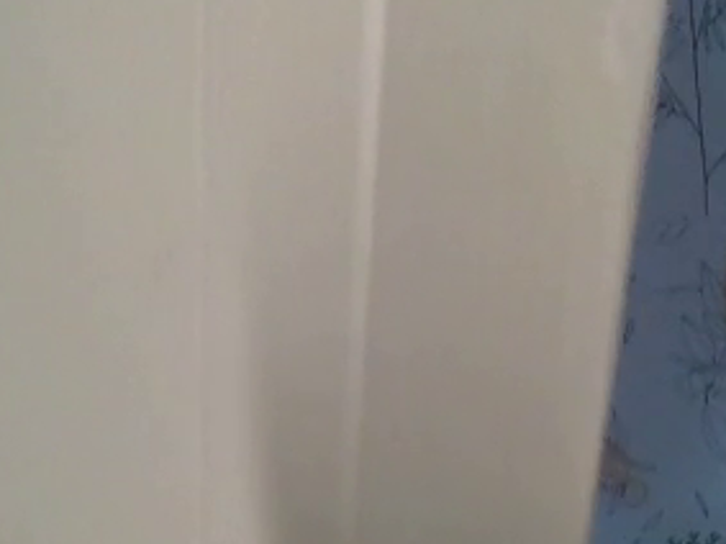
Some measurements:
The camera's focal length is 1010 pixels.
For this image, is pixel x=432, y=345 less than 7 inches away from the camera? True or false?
true

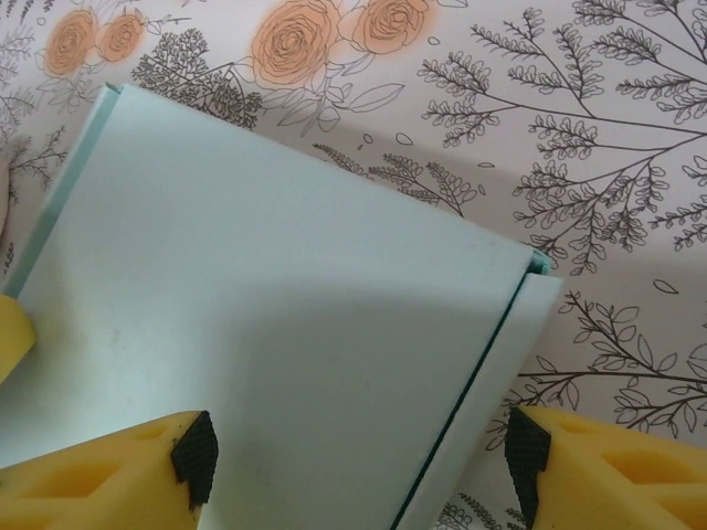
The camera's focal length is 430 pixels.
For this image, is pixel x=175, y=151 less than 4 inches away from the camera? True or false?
false

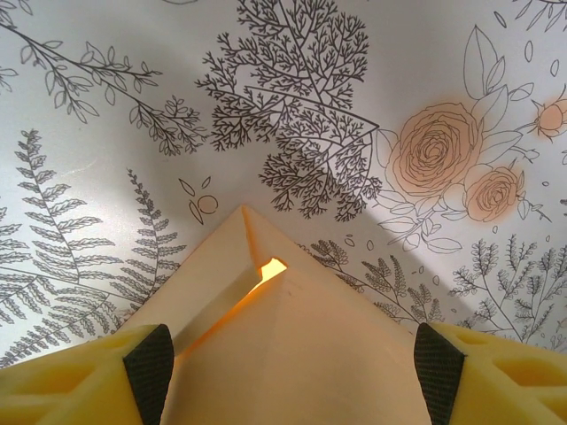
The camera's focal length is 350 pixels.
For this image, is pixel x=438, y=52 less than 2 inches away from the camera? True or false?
false

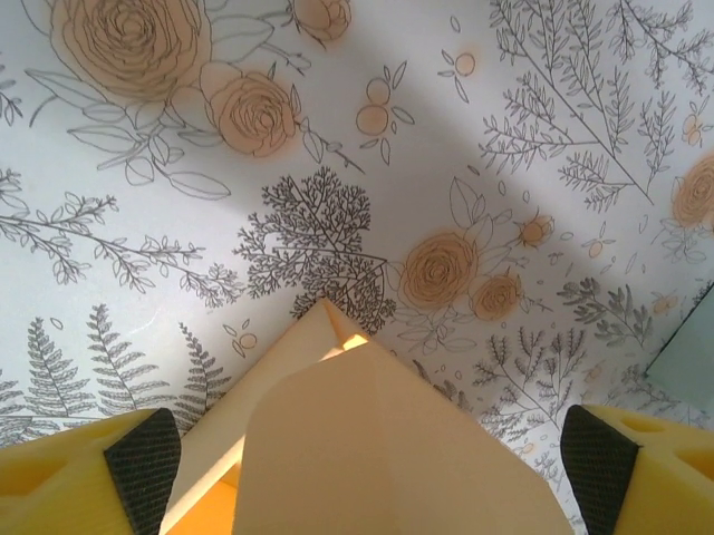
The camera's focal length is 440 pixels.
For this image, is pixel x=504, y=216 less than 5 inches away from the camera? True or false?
false

